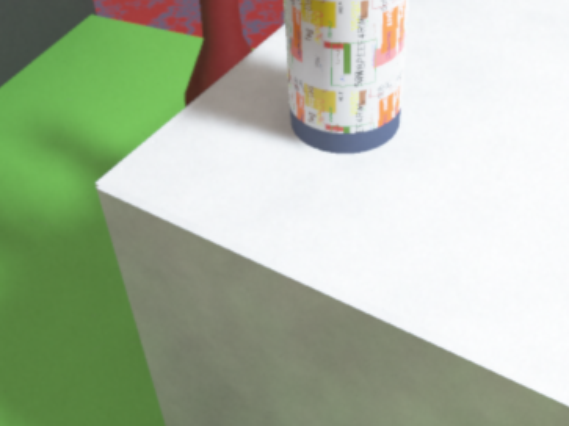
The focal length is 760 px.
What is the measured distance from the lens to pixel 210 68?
582 mm

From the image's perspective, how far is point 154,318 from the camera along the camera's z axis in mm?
469

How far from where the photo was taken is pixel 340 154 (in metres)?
0.418

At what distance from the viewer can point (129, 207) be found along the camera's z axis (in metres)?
0.400

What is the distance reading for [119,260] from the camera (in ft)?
1.463

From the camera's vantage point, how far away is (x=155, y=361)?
0.509 metres

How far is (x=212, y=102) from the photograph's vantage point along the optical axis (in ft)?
1.505

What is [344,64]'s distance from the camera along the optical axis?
37.7 cm
